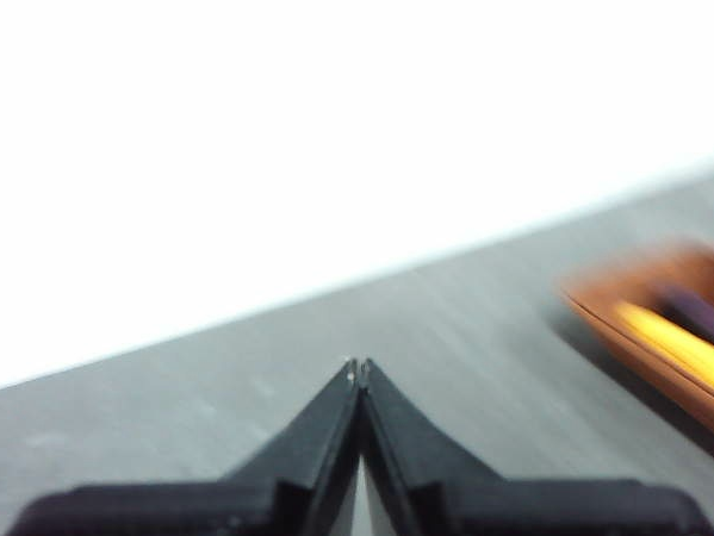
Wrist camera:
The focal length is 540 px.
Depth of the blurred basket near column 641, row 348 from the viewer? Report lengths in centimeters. 44.3 cm.
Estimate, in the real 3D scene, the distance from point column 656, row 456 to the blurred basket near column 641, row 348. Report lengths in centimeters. 8.8 cm or so.
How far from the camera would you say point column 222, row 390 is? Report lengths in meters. Depth: 0.604 m.
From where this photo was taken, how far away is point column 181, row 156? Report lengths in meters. Estimated at 0.643 m.
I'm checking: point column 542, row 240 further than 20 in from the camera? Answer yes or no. yes
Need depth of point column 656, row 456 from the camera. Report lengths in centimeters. About 43.9 cm from the camera.
